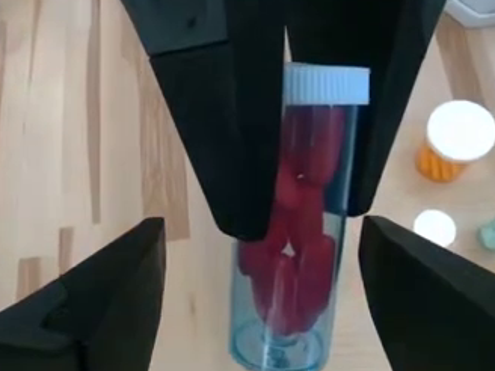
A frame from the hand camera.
Based on the image, should the gripper go left or right to approach the wide white cap seen at (x=462, y=127)? right
So if the arm pushes the gripper 0.1 m forward, do the fingertips end up past the wide white cap seen at (x=462, y=127) or not? (Y/N) N
